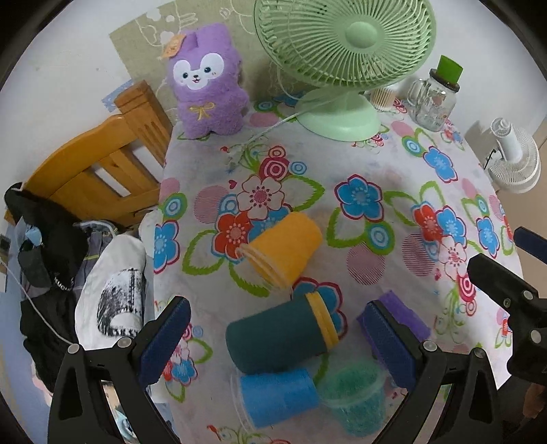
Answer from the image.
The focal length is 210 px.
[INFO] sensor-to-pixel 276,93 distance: 39.6 centimeters
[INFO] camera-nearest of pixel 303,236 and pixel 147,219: Pixel 303,236
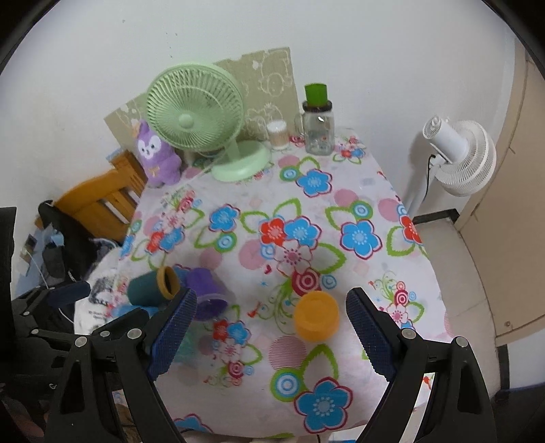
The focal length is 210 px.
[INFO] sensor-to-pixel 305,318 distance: 24.0 centimeters
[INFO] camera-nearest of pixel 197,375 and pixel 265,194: Pixel 197,375
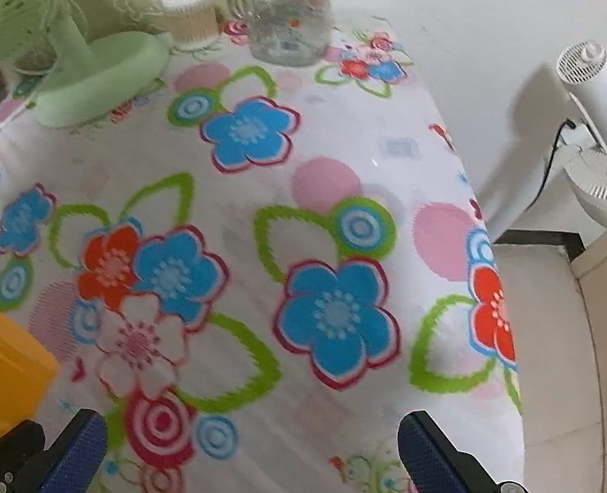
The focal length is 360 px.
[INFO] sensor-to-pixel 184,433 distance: 19.1 centimeters
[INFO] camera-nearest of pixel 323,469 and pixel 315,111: Pixel 323,469
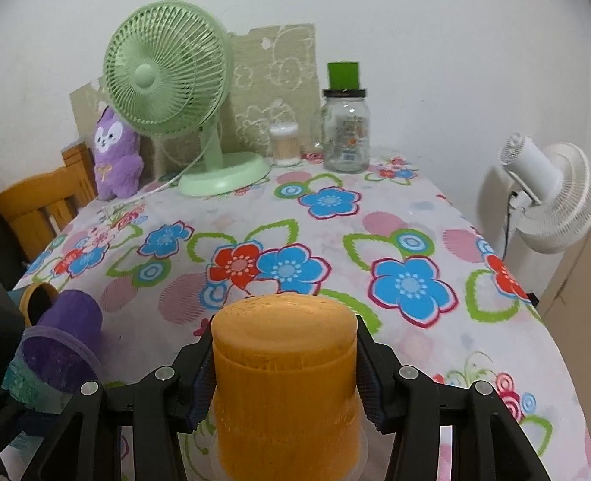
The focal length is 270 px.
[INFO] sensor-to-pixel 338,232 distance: 29.5 centimeters
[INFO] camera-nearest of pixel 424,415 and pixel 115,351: Pixel 424,415
